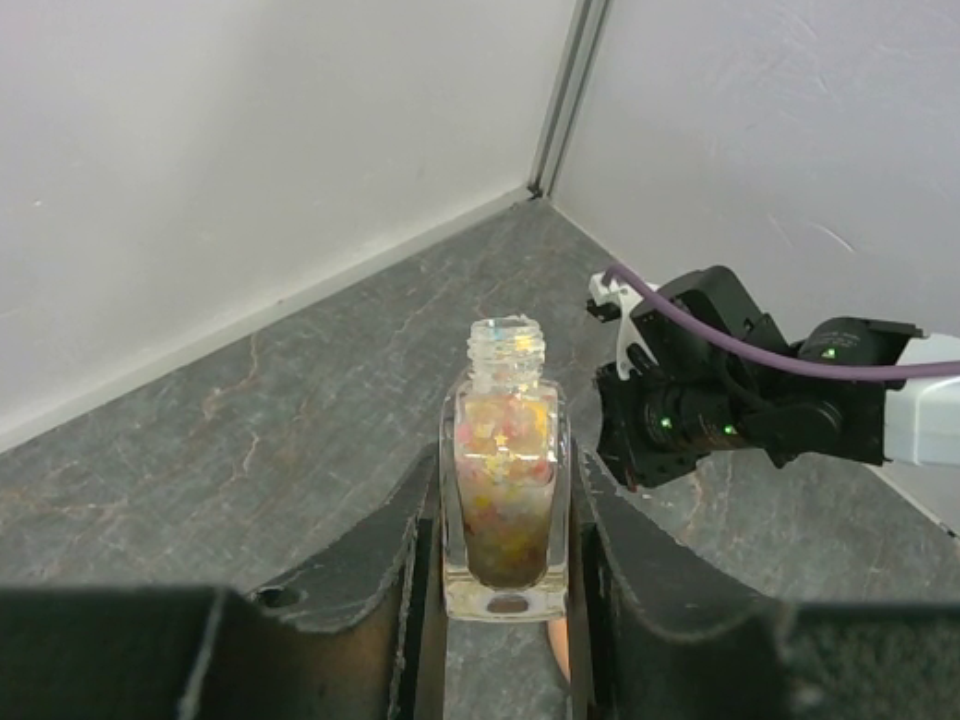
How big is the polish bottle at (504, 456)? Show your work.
Physical size ≈ 4.9 cm
Endpoints: (504, 318), (504, 619)
Size in the image = 619 − 318 = 301 px
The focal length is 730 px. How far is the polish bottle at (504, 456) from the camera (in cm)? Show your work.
Depth = focal length × physical size ÷ size in the image = 730 × 4.9 ÷ 301 = 11.9 cm
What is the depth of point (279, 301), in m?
0.753
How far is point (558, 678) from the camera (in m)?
0.577
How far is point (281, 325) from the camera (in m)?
0.735
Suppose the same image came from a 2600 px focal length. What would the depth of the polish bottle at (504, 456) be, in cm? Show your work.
Depth = focal length × physical size ÷ size in the image = 2600 × 4.9 ÷ 301 = 42.3 cm
